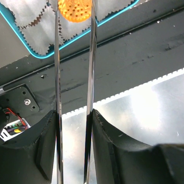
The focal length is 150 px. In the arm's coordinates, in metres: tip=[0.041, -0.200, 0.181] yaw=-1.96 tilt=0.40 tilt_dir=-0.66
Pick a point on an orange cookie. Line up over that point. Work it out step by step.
Orange cookie: pixel (75, 7)
Going straight down, the gripper lands at: (65, 62)
Offset right in the image ≈ 0.010 m
Offset up in the image ≈ 0.093 m
Image right, in the arm's axes = (cos(yaw), sin(yaw)) = (cos(-1.96), sin(-1.96)) = (-0.379, -0.925)
Image up, in the arm's axes = (-sin(yaw), cos(yaw)) = (0.925, -0.379)
Move = offset right × image right + offset up × image up = 0.010 × (-0.379, -0.925) + 0.093 × (0.925, -0.379) = (0.082, -0.044) m
Goal = tip + move = (0.041, -0.200) + (0.082, -0.044) = (0.123, -0.244) m
Length of the move = √(0.082² + (-0.044)²) = 0.093 m
Already lined up (within 0.02 m)? 0.093 ≥ 0.02, so no
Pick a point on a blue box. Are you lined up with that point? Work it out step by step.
Blue box: pixel (40, 57)
Going straight down, the gripper lands at: (65, 62)
Offset right in the image ≈ -0.040 m
Offset up in the image ≈ 0.027 m
Image right, in the arm's axes = (cos(yaw), sin(yaw)) = (cos(-1.96), sin(-1.96)) = (-0.379, -0.925)
Image up, in the arm's axes = (-sin(yaw), cos(yaw)) = (0.925, -0.379)
Move = offset right × image right + offset up × image up = -0.040 × (-0.379, -0.925) + 0.027 × (0.925, -0.379) = (0.040, 0.027) m
Goal = tip + move = (0.041, -0.200) + (0.040, 0.027) = (0.081, -0.173) m
Length of the move = √(0.040² + 0.027²) = 0.048 m
Lined up (within 0.02 m)? 0.048 ≥ 0.02, so no
